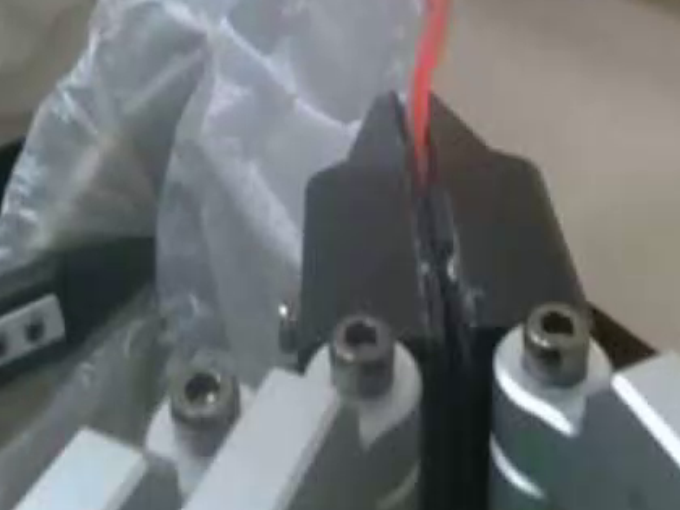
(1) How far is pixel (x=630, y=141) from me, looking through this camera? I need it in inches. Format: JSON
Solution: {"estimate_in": 13.9}
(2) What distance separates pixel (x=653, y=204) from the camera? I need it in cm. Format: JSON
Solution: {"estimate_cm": 35.5}
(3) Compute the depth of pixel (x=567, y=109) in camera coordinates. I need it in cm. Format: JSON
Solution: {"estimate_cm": 37.9}
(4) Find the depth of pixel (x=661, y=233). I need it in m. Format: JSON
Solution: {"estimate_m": 0.357}
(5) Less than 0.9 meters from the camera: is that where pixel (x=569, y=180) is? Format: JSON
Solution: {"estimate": true}
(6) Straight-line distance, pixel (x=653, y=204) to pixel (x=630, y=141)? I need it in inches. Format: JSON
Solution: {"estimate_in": 0.9}
